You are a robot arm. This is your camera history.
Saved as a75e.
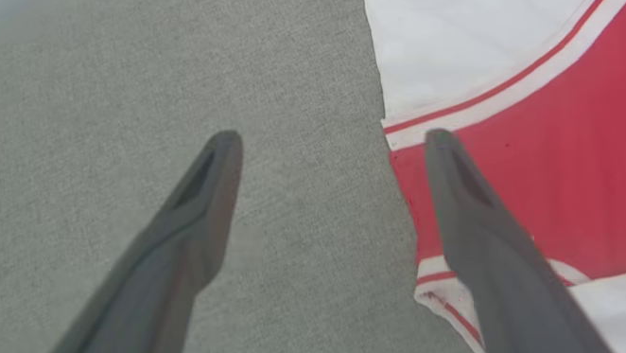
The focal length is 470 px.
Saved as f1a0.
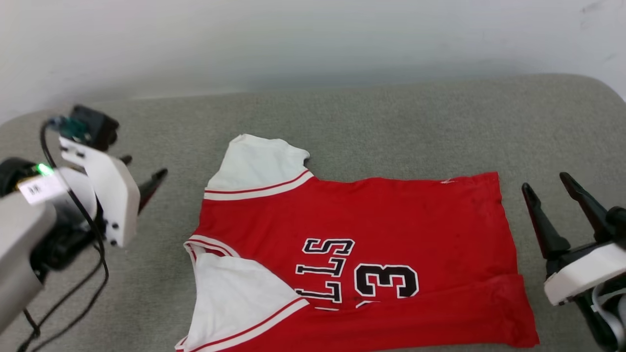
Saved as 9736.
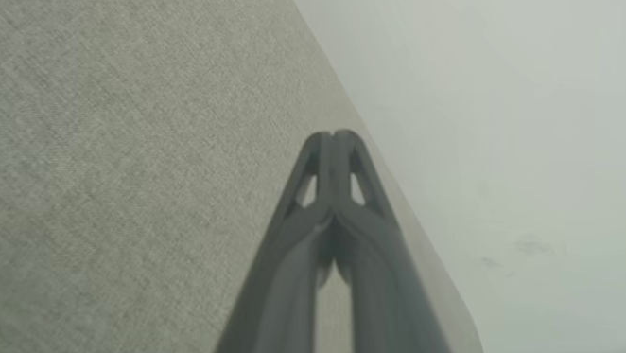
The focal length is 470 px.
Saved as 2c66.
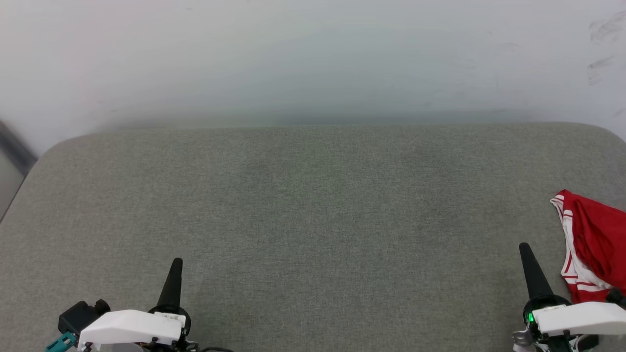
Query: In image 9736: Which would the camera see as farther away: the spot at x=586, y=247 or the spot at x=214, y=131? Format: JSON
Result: {"value": "spot at x=586, y=247"}
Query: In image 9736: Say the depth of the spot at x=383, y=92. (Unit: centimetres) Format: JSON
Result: {"value_cm": 72.6}
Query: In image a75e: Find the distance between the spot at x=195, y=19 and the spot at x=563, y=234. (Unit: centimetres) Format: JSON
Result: {"value_cm": 27.5}
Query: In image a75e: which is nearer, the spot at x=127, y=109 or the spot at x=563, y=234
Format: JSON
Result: {"value": "spot at x=563, y=234"}
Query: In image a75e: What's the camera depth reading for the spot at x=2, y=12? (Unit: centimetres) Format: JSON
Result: {"value_cm": 56.1}
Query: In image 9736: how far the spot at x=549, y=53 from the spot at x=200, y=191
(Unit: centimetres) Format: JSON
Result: {"value_cm": 58.4}
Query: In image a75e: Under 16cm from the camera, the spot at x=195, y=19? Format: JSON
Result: {"value": false}
